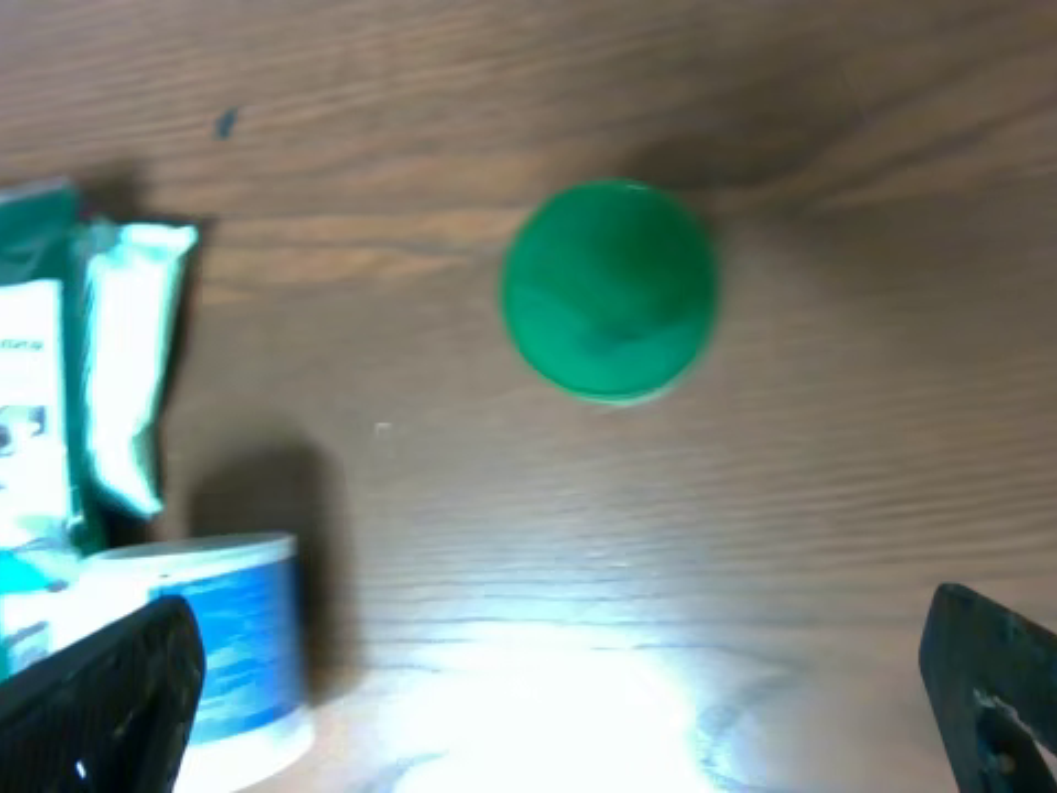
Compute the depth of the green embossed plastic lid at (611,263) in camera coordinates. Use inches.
8 in

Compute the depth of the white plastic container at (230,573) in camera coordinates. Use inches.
10 in

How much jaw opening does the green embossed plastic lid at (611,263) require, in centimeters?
6 cm

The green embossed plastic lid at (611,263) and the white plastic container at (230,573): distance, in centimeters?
17 cm

